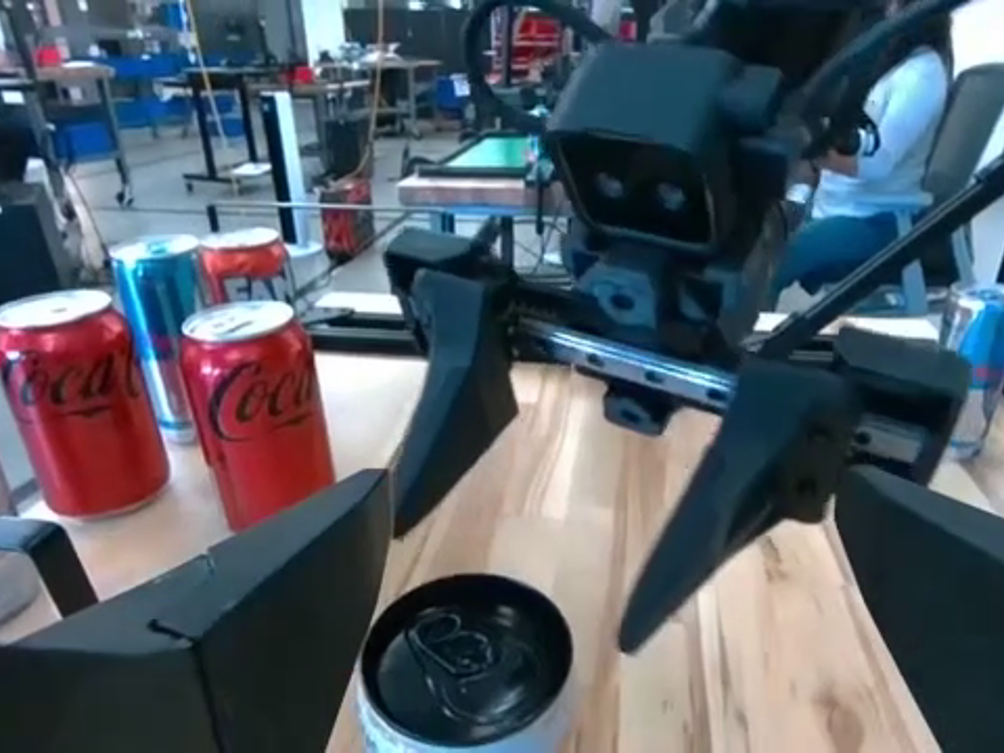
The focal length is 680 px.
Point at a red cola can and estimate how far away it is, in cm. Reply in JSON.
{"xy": [63, 358], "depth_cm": 34.7}
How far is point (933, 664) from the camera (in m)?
0.08
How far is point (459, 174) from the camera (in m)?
1.77
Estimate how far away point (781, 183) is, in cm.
17.9
